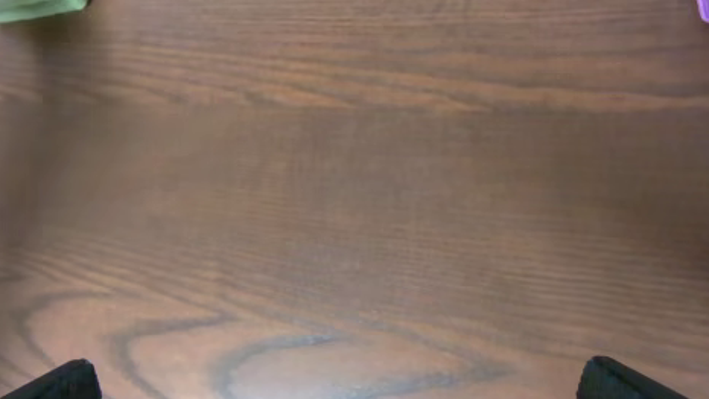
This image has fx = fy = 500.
> How far off is the point at (134, 270) from whoever took this picture?
1. 39.7 cm
2. 12.5 cm
3. 18.3 cm
4. 27.0 cm
1
> the point at (90, 102) further than 20 cm from cam
1. Yes
2. No
1
> Is the point at (228, 113) farther from the camera than the point at (410, 355), or is it the other way around?
1. the point at (228, 113)
2. the point at (410, 355)
1
> Camera-to-point at (228, 20) range?
1. 47.0 cm
2. 22.7 cm
3. 32.7 cm
1
> depth from camera for the point at (583, 111)
1. 16.7 cm
2. 34.9 cm
2
> Does the point at (516, 284) lie beyond 16 cm of the camera?
1. Yes
2. No
1
